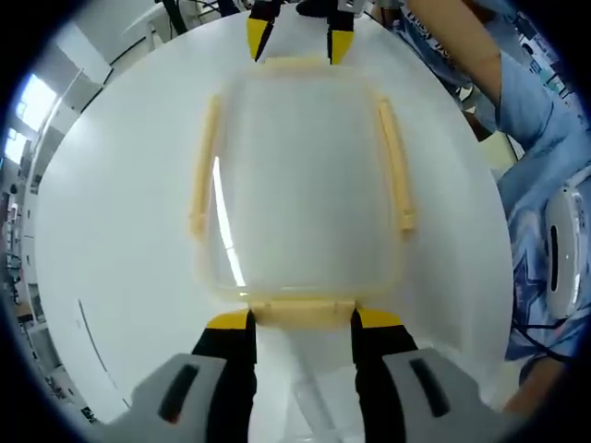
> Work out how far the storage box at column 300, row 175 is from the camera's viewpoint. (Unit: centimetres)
13.4 cm
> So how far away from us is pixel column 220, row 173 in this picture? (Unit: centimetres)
13.5 cm
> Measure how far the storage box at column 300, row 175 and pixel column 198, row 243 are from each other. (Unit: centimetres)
8.9 cm
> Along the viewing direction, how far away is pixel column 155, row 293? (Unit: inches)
4.8 in
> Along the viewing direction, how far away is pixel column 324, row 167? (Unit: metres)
0.134 m
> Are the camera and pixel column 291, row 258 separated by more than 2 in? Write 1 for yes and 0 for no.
1
